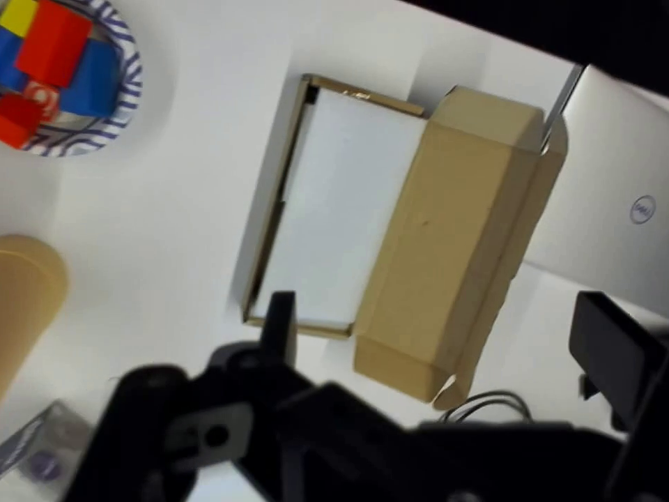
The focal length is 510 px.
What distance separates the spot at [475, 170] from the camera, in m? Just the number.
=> 0.510
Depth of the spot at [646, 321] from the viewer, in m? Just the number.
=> 0.688
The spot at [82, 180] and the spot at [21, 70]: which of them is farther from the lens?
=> spot at [82, 180]
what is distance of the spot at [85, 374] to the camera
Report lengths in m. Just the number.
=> 0.566
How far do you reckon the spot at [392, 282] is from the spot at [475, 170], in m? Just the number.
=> 0.145
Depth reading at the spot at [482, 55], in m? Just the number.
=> 0.553
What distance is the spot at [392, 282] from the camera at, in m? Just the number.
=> 0.557
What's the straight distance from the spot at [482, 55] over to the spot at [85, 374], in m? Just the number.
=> 0.557
